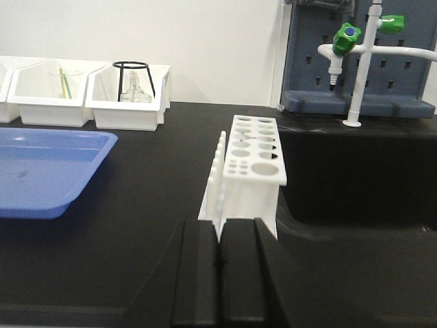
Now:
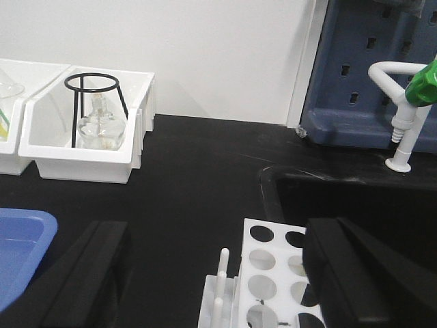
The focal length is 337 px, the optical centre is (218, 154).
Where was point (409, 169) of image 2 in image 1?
[359, 125]
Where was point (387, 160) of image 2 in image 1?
[344, 121]
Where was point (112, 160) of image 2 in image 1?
[147, 108]
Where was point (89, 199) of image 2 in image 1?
[131, 136]
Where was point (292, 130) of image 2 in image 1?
[274, 108]
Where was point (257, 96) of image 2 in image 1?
[246, 84]
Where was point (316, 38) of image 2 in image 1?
[285, 39]
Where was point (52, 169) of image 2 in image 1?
[105, 120]
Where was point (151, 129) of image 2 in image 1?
[169, 106]
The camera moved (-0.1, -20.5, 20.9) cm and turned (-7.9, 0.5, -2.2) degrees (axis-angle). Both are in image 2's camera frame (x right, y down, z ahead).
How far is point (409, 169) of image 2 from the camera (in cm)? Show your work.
In image 1: (359, 125)
Lens distortion: small
Corrected for the turn = (359, 125) rotated by (7.9, -0.5, 2.2) degrees = (360, 83)
Shift in y = 83 − 169 = -86 px
Pixels from centre = 83 − 154 = -71 px
Depth = (focal length × move down − pixels from centre × move ahead) / shift = (337 × (-20.5) − (-71) × 20.9) / (-86) = (-6908.5 − (-1483.9)) / (-86) = -5424.6 / (-86) = 63.1 cm
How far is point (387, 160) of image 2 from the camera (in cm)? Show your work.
In image 1: (344, 121)
Lens distortion: small
Corrected for the turn = (344, 121) rotated by (7.9, -0.5, 2.2) degrees = (346, 78)
Shift in y = 78 − 160 = -82 px
Pixels from centre = 78 − 154 = -76 px
Depth = (focal length × move down − pixels from centre × move ahead) / shift = (337 × (-20.5) − (-76) × 20.9) / (-82) = (-6908.5 − (-1588.4)) / (-82) = -5320.1 / (-82) = 64.9 cm
